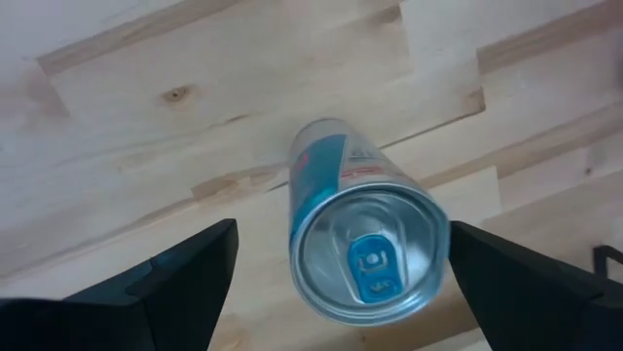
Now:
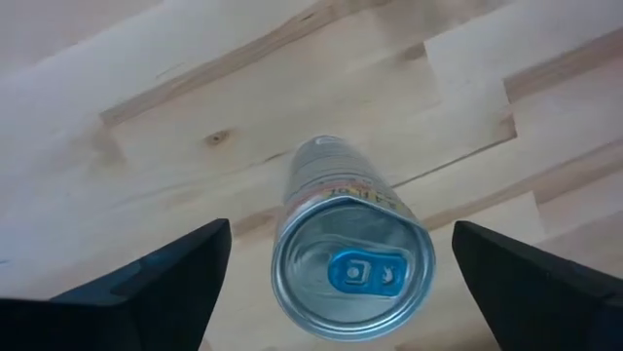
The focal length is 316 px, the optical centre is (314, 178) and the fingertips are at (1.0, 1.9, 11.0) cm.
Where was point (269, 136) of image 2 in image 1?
[233, 95]
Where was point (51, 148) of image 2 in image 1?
out of view
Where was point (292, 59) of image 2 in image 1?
[259, 12]
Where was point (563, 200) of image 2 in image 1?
[521, 176]
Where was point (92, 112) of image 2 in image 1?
[28, 57]
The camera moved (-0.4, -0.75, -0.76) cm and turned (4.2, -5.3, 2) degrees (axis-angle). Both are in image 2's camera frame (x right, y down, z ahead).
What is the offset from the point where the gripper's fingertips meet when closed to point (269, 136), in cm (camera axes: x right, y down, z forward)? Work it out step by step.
Same point in image 1: (233, 95)
Lens distortion: small
With the camera's turn undone = (233, 95) rotated by (-4.2, 5.3, -2) degrees = (262, 123)
Disparity in y = 123 - 136 = -13 px
Pixels from centre = 123 - 178 = -55 px
Depth = (focal length * move down - pixels from centre * move ahead) / disparity = (316 * (-0.75) - (-55) * (-0.76)) / (-13) = (-237 - 41.8) / (-13) = -278.8 / (-13) = 21.4 cm
Right of the camera = (x - centre x) * depth / focal length = (269 - 314) * 21.4 / 316 = -3.0 cm
Down from the camera = (y - centre y) * depth / focal length = (136 - 178) * 21.4 / 316 = -2.8 cm
From the fingertips = (right, down, depth) - fingertips = (-3.0, -2.8, 21.4) - (1.0, 1.9, 11.0) = (-4.0, -4.7, 10.4) cm
Between the fingers? no
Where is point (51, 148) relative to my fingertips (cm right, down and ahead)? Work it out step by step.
Same point in image 1: out of view, so can't triangulate
Depth ≈ 22.4 cm
Right of the camera ≈ -18.9 cm
Down from the camera ≈ -2.1 cm
From the fingertips = (right, down, depth) - fingertips = (-18.9, -2.1, 22.4) - (1.0, 1.9, 11.0) = (-19.9, -4.0, 11.4) cm
Between the fingers? no
